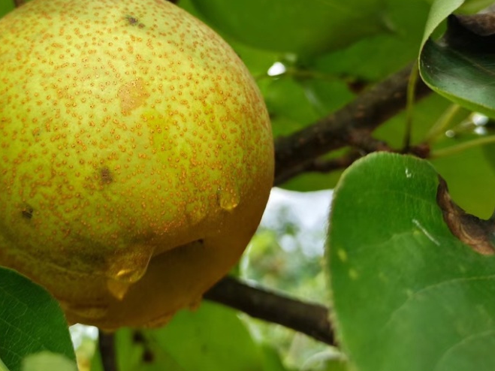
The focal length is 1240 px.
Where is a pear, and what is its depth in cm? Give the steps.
Location: (109, 153)
Endpoints: (13, 12), (200, 295)
Apparent span = √((200 - 13)² + (295 - 12)²) = 339 px
Real span ≈ 7.2 cm
Distance from the camera = focal length × real span / apparent span = 1240 × 7.2 / 339 = 26.3 cm
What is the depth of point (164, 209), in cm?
25.3
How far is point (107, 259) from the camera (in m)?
0.256
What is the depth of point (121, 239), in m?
0.253
